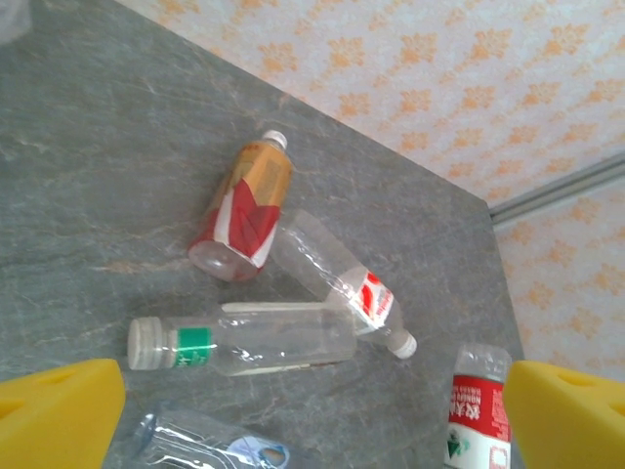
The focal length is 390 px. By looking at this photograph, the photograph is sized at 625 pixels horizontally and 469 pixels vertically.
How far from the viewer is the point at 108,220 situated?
34.3 centimetres

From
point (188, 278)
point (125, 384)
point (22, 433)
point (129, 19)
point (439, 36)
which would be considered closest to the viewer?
point (22, 433)

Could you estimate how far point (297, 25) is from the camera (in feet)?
1.568

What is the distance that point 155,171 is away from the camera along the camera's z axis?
1.275 feet

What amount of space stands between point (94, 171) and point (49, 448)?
332mm

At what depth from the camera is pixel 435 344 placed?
0.566 meters

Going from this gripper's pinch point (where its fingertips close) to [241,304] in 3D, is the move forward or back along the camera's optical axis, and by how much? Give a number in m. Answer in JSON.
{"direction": "forward", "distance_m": 0.249}

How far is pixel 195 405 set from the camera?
0.332 meters

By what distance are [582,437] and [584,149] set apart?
805 millimetres

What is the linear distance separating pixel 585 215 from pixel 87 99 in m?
0.859

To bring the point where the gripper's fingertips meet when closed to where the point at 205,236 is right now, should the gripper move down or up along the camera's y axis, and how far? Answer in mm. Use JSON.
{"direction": "up", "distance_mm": 33}

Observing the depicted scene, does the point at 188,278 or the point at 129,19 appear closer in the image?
the point at 188,278

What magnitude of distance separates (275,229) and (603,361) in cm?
65.3

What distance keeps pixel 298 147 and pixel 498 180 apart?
1.569 feet

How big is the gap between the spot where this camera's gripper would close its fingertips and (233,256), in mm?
262

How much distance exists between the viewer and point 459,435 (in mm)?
382

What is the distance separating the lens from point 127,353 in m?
0.302

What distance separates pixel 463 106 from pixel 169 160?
45.9cm

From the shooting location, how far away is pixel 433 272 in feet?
2.065

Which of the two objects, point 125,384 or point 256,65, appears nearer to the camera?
point 125,384

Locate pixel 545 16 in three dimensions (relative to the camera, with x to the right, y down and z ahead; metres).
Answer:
(0.294, -0.271, 0.470)

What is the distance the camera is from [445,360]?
1.868 ft

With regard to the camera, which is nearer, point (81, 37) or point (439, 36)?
point (81, 37)

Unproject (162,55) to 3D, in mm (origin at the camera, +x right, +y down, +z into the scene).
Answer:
(-170, -211, 446)

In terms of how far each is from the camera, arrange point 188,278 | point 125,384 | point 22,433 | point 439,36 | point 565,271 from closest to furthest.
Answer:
1. point 22,433
2. point 125,384
3. point 188,278
4. point 439,36
5. point 565,271

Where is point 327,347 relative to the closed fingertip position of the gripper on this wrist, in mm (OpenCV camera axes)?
(17, 71, 268)

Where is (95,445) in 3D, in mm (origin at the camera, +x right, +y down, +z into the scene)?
(-47, 46, 84)
